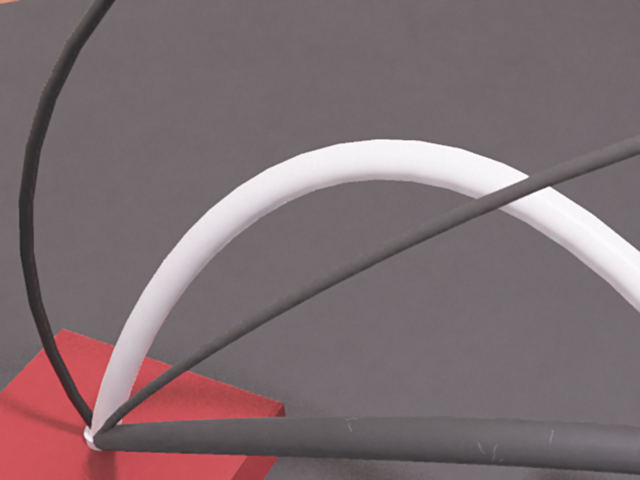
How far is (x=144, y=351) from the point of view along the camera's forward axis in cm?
39.2

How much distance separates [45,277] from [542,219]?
1.166 feet

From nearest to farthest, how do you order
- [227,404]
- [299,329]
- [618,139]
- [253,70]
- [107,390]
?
[107,390] < [227,404] < [299,329] < [618,139] < [253,70]

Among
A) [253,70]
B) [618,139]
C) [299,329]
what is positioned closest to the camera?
[299,329]

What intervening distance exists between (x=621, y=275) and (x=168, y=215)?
1.208 feet

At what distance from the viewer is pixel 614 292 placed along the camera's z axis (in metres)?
0.542

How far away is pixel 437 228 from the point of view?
0.244 metres

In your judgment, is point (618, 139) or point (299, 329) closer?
point (299, 329)

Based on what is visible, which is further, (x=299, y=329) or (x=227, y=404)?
(x=299, y=329)

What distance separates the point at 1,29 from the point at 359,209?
0.362 m

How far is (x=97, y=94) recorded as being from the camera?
2.397 feet

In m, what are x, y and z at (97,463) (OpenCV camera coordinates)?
(-0.091, 0.091, 0.441)

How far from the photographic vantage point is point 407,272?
0.565 metres

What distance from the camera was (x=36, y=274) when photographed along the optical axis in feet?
1.247

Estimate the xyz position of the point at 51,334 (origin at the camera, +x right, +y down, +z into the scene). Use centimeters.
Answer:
(-10.0, 3.5, 40.3)

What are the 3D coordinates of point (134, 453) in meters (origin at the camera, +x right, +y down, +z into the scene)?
(-0.076, 0.087, 0.444)

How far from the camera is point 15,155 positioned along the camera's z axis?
0.678 meters

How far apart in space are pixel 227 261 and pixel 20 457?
0.568 feet

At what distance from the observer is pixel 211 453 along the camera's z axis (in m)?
0.306

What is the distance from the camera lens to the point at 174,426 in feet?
1.070

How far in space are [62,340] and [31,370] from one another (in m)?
0.021
